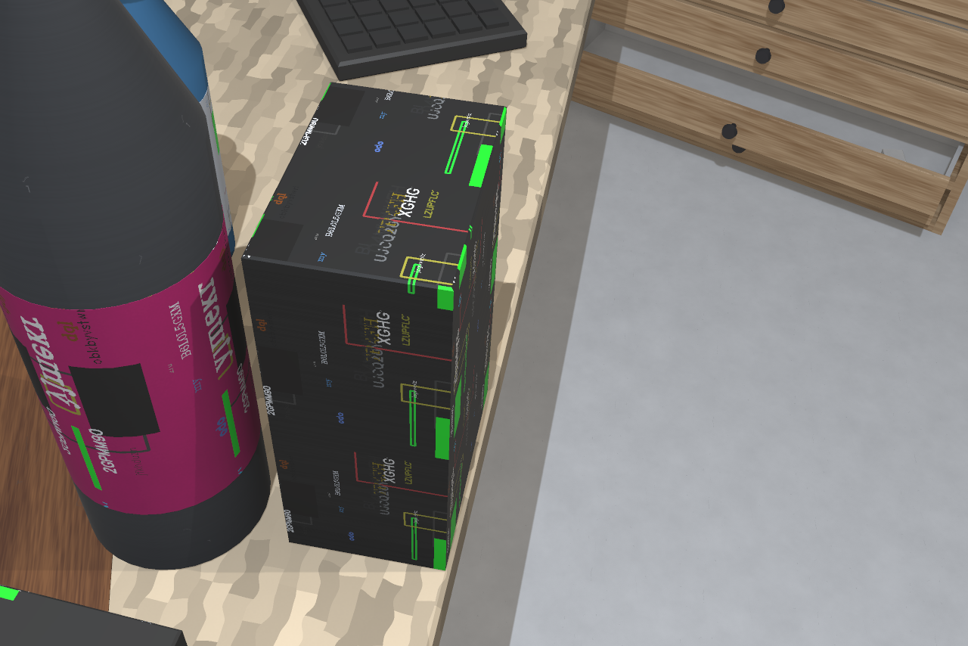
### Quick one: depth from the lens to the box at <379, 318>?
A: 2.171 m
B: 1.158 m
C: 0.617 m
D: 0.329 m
D

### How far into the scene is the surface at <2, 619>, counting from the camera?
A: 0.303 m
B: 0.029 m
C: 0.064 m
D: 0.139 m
A

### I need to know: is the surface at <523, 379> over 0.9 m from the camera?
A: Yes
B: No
A

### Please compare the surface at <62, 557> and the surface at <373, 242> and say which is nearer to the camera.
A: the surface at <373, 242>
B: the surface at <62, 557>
A

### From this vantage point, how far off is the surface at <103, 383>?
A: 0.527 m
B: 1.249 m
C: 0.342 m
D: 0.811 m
C

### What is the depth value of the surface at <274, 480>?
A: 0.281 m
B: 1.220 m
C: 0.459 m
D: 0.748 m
C

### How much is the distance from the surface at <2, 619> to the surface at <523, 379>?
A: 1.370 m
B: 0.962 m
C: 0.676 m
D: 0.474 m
A

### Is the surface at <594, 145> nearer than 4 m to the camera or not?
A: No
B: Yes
B

